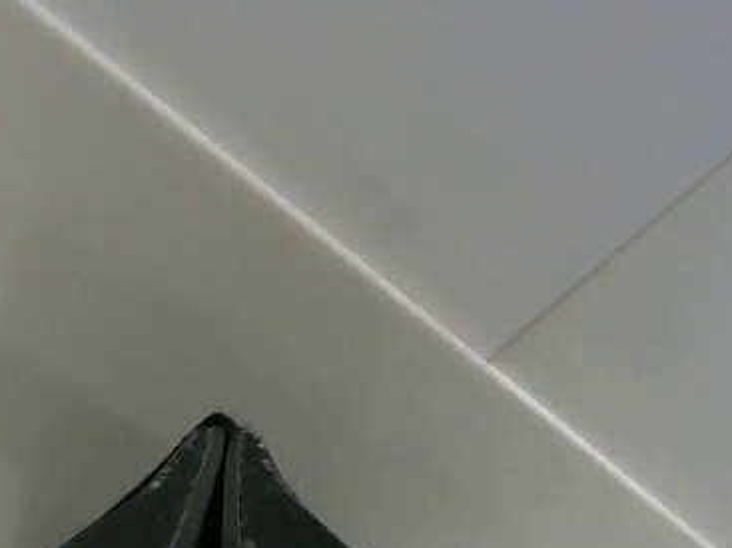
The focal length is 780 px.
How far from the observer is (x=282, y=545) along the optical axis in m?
0.085

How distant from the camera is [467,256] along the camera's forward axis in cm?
54.3

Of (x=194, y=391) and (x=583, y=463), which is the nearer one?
(x=194, y=391)

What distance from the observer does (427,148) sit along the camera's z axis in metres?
0.498

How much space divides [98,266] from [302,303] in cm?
13.1

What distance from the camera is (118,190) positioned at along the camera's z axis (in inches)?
17.08

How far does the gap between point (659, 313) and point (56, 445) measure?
0.451 m

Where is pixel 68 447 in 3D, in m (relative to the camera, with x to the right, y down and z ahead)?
(-0.204, 0.118, 0.504)

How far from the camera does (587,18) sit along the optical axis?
1.615 ft

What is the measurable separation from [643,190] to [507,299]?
0.370ft

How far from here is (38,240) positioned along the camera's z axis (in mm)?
431

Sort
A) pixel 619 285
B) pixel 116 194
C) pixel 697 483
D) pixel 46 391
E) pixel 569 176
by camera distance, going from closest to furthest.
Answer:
pixel 116 194 < pixel 46 391 < pixel 569 176 < pixel 619 285 < pixel 697 483

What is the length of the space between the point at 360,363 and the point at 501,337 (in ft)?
0.375

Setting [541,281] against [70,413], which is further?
[541,281]

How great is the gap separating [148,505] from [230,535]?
0.015 meters

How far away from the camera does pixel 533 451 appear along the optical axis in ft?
2.056

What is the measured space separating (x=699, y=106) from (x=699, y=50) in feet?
0.119

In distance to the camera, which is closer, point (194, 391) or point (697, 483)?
point (194, 391)

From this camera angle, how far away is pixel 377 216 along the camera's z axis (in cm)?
50.8

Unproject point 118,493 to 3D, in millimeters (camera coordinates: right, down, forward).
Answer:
(-178, 158, 534)

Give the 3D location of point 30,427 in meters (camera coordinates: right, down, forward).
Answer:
(-0.223, 0.102, 0.488)

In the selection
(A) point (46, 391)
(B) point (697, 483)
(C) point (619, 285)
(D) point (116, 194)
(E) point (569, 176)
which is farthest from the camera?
(B) point (697, 483)

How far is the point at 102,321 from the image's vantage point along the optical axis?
0.466m
